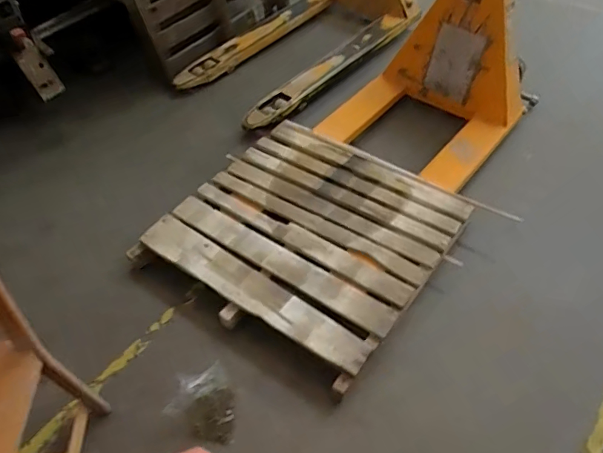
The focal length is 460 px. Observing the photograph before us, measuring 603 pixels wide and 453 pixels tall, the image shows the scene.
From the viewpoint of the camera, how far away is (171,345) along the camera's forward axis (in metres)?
1.62

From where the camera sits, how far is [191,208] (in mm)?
1923

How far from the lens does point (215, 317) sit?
1663mm

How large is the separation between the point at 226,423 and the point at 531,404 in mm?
959

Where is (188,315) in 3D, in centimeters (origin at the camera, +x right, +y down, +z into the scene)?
(-41.6, 32.7, 170.6)

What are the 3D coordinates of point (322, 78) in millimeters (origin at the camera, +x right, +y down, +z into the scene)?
(120, -827, 2585)

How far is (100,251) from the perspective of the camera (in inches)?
79.65

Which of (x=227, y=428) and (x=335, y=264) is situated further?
(x=335, y=264)

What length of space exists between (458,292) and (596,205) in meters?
0.74

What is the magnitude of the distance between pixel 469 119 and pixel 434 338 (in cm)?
119.8

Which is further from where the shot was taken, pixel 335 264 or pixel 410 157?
pixel 410 157

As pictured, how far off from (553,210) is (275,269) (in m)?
1.15

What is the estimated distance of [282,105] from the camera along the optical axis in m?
2.40

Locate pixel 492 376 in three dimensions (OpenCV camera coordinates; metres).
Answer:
(0.635, 0.500, 1.538)

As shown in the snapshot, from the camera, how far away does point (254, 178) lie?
2.00 m

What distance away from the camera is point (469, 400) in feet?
4.82

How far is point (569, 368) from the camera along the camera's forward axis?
1.55 metres

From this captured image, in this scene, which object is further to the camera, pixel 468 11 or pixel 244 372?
pixel 468 11

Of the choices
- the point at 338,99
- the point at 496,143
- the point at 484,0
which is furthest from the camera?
the point at 338,99

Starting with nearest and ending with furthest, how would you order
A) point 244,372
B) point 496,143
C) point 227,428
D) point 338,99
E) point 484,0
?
point 227,428 < point 244,372 < point 484,0 < point 496,143 < point 338,99

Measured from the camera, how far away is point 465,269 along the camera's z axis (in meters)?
1.78

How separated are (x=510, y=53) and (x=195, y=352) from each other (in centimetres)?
187.1

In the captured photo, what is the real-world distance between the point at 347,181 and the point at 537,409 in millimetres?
1074
